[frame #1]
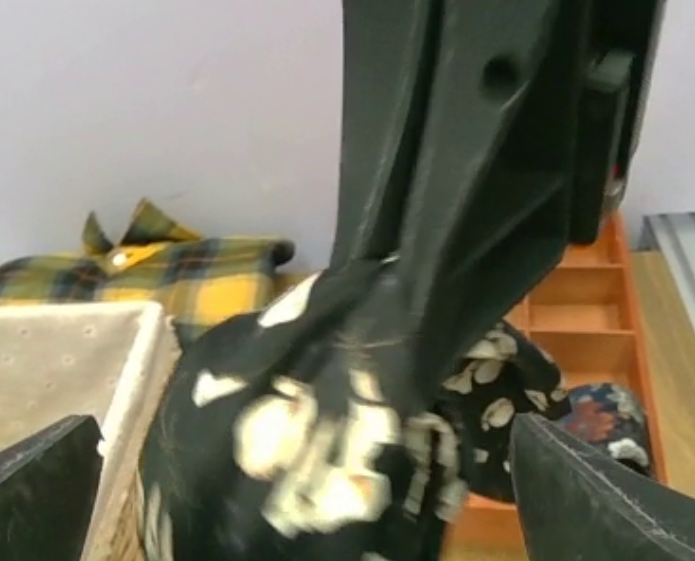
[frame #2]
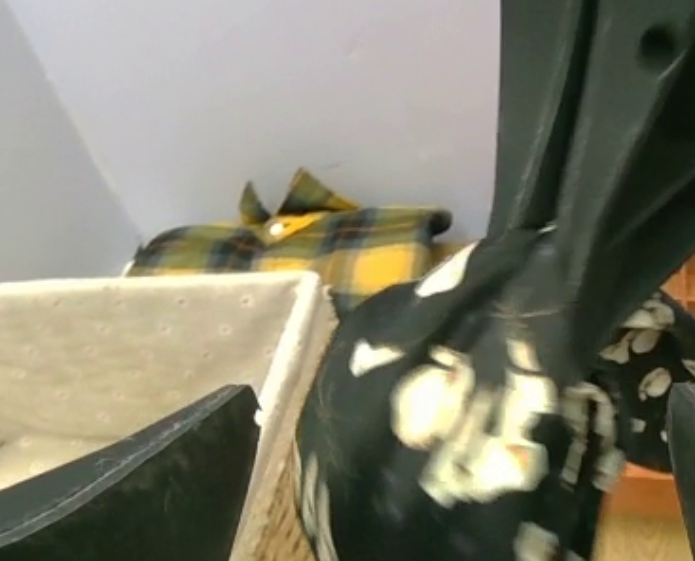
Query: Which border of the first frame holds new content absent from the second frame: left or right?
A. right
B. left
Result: A.
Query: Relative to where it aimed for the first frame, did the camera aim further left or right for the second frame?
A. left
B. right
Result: A.
